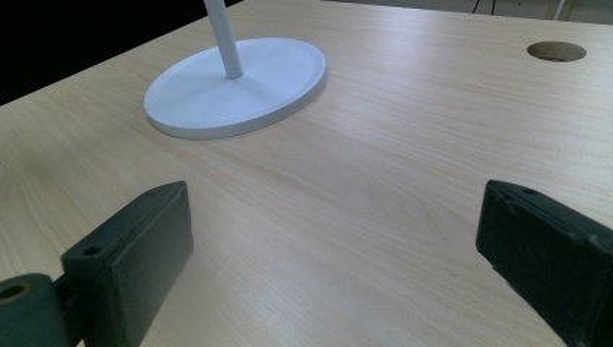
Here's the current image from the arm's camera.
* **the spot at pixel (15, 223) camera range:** 24.5 cm.
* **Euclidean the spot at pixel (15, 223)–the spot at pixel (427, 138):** 33.1 cm.
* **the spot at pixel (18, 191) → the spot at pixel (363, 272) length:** 30.6 cm.
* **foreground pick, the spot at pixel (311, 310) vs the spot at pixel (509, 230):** The spot at pixel (509, 230).
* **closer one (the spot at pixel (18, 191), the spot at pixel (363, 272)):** The spot at pixel (363, 272).
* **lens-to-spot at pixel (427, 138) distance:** 24.8 cm.
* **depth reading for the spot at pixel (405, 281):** 16.7 cm.
